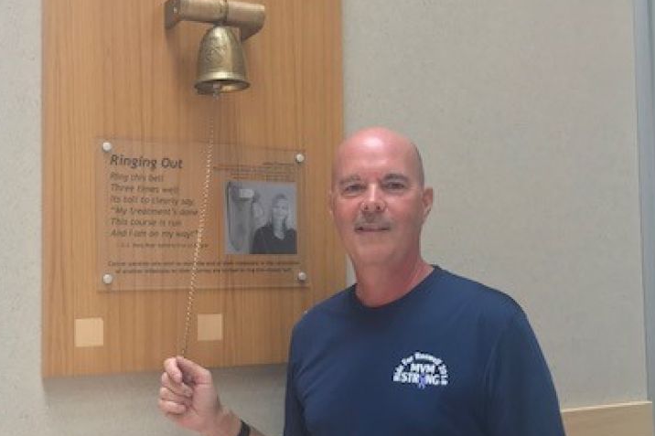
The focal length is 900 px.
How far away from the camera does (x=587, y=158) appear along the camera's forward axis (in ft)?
6.56

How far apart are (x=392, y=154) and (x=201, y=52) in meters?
0.35

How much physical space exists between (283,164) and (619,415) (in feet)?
3.10

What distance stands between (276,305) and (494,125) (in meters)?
0.62

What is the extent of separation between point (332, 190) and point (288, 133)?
0.19m

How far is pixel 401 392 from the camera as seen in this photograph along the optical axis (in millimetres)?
1354

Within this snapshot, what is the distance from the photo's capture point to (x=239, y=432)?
4.78 feet

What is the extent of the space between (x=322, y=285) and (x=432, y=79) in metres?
0.48

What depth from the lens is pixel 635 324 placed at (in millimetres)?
2026

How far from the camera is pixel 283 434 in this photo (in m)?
1.55

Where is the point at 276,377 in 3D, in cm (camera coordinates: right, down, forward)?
(-9, 29, 161)

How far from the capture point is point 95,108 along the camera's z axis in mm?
1466

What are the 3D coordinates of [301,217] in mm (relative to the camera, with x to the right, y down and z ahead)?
(-47, -1, 1634)

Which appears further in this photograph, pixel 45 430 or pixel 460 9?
pixel 460 9

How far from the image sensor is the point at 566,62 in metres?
1.99

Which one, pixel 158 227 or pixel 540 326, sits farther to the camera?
pixel 540 326

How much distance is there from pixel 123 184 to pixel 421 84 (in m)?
0.65

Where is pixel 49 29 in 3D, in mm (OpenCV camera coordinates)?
(-443, -300, 1446)

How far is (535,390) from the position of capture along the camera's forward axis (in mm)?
1329

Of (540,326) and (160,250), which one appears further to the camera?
(540,326)

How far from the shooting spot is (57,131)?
1436 millimetres
